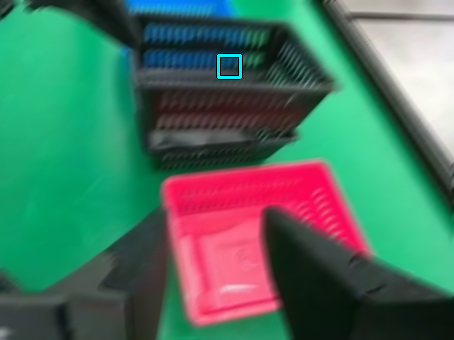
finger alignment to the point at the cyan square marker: right by 0.035 m and up by 0.023 m
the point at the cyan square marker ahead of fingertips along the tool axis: 0.253 m
